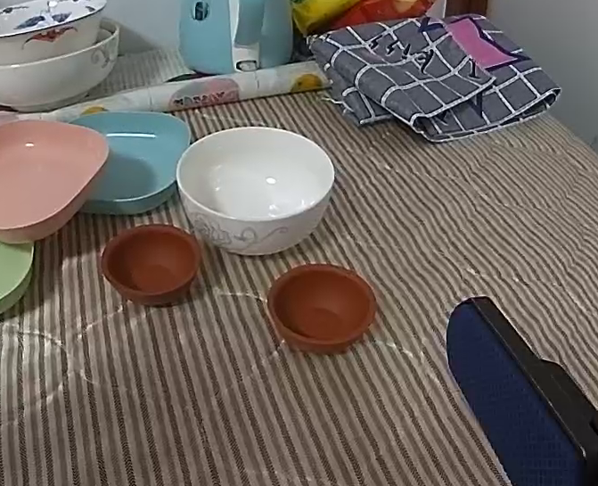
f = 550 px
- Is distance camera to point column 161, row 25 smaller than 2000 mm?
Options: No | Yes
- Yes
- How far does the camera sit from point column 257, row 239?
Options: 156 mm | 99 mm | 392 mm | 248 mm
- 392 mm
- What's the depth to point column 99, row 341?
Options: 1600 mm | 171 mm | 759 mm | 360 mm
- 360 mm
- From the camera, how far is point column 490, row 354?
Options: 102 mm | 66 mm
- 102 mm
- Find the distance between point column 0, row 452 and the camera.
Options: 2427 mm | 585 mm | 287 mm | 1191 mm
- 287 mm
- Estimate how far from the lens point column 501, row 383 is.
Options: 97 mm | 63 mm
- 97 mm
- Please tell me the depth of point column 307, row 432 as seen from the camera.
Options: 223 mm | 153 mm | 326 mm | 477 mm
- 326 mm
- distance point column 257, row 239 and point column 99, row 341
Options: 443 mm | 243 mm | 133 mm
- 133 mm
